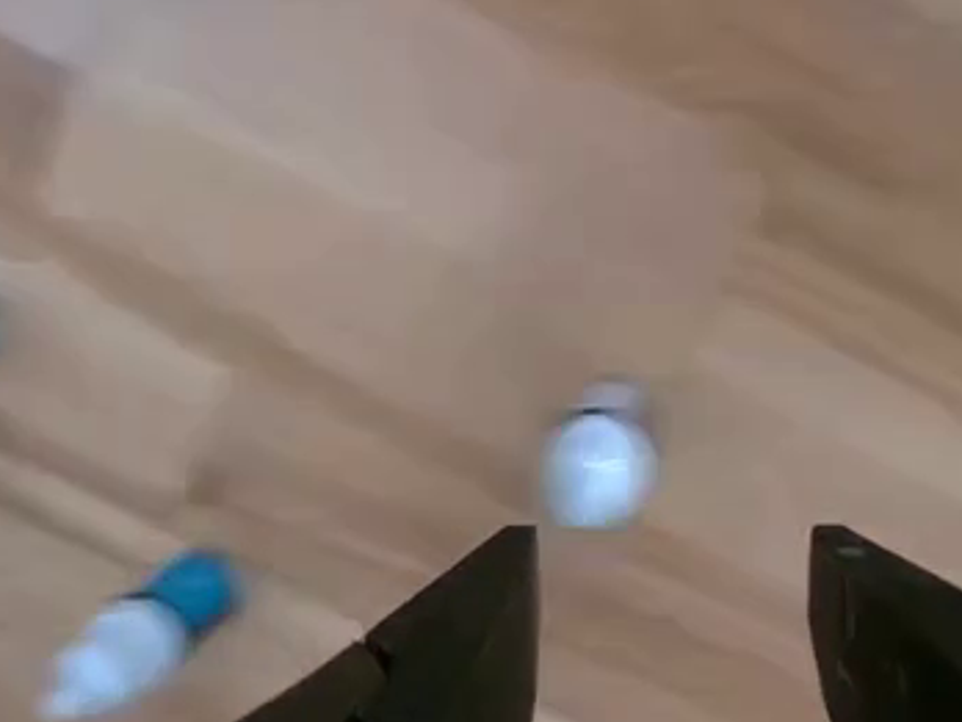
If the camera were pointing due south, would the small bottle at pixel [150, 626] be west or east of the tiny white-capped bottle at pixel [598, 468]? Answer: east
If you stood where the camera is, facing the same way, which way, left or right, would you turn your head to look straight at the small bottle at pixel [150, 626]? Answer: left
